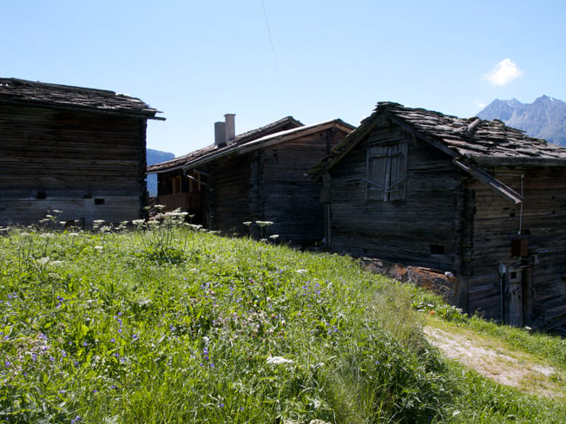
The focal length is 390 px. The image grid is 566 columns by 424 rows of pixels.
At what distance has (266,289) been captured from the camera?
529cm

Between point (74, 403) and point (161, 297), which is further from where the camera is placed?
point (161, 297)

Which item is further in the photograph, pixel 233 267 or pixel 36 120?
pixel 36 120

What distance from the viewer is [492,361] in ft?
20.3

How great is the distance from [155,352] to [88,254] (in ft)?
12.1

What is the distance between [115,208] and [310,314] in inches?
425

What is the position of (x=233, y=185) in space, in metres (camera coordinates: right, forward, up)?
(-2.40, 18.58, 1.25)

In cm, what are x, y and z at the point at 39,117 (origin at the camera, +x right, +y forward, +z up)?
(-794, 1249, 308)

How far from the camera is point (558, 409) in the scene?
4875mm

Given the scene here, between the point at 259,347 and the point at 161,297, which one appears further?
the point at 161,297

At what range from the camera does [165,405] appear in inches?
103

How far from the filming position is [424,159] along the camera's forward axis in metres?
11.4

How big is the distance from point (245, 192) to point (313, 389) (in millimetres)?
14475

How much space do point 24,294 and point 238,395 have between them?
264cm

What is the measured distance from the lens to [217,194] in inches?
795

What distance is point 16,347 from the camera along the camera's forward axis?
2.89 m

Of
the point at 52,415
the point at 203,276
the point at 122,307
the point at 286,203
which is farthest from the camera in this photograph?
the point at 286,203

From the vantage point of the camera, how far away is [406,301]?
6.53 m

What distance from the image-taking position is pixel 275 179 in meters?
16.8

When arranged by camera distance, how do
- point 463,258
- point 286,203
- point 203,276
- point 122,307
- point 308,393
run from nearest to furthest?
point 308,393 → point 122,307 → point 203,276 → point 463,258 → point 286,203

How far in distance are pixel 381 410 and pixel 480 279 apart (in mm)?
8356

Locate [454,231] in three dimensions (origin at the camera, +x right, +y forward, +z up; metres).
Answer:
(4.58, 10.53, -0.53)

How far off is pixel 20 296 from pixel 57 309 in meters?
0.69
